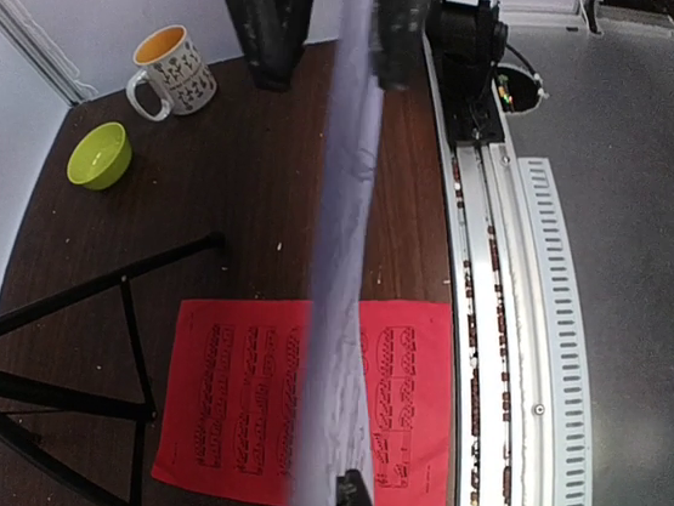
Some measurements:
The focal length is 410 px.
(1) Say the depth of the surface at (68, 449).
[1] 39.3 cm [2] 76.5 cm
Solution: 1
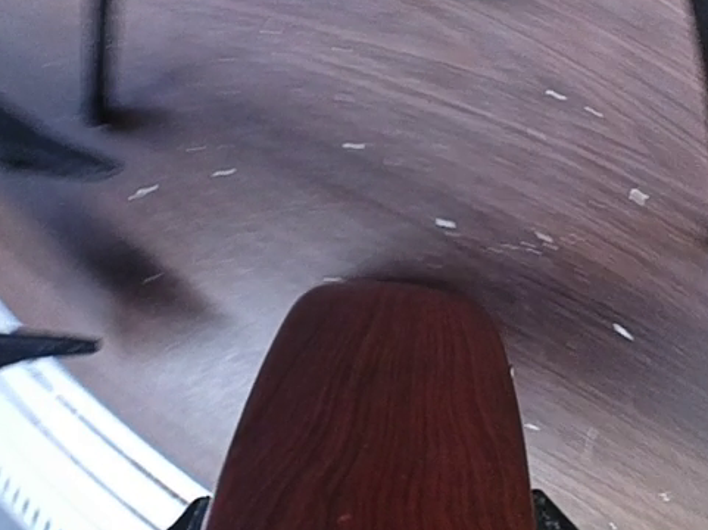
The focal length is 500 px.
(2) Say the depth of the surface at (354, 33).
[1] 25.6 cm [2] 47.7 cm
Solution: 1
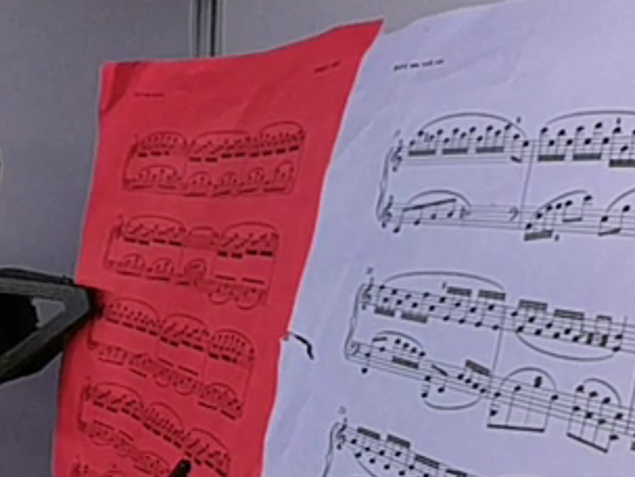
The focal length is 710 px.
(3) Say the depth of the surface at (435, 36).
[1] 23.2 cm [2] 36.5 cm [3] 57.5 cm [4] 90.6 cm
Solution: 1
